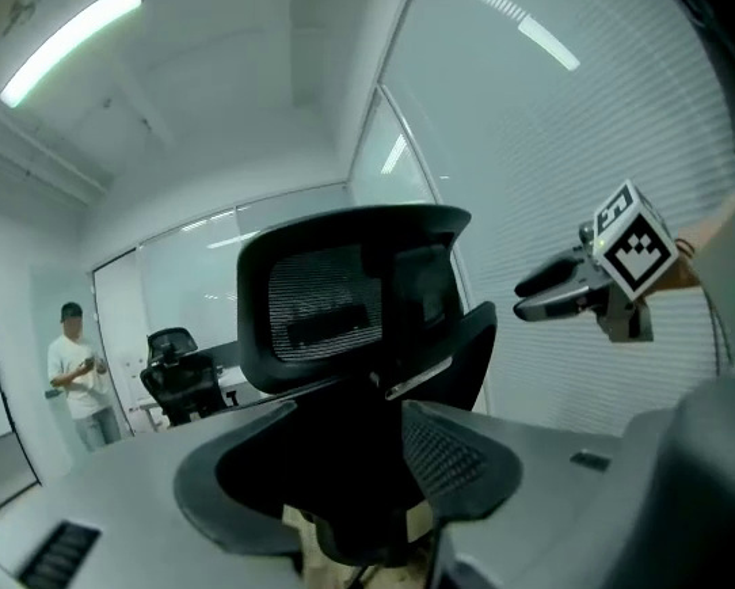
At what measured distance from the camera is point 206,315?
1746 mm

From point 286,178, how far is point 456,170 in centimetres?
198.6

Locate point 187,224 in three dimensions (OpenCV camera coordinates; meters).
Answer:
(-1.988, -0.808, 1.755)

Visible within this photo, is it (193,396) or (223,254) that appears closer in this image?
(193,396)

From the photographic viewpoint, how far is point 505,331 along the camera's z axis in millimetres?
836

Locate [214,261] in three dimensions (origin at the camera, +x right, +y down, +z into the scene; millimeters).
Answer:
(-1591, -364, 1814)

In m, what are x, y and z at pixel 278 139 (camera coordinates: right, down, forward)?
(-1.086, -1.982, 2.104)

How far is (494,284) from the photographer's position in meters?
0.840

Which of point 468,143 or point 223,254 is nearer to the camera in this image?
point 468,143

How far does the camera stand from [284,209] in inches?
80.73

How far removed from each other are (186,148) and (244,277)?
333.2 cm

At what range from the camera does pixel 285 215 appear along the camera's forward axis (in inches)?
80.65

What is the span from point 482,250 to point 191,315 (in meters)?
2.520

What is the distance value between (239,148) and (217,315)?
2.052m

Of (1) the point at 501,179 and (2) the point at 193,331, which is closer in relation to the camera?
(1) the point at 501,179

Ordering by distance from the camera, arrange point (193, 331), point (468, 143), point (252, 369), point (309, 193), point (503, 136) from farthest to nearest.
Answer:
point (309, 193), point (193, 331), point (468, 143), point (503, 136), point (252, 369)

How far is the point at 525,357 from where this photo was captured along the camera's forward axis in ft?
2.456

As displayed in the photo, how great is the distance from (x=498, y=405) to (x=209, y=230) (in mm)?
2900

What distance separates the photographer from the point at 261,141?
2042 millimetres

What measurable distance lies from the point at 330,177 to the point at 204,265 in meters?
1.734

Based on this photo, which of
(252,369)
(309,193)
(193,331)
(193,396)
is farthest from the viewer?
(309,193)

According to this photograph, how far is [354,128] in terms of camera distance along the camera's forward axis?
1.592 meters

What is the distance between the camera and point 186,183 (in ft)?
5.773
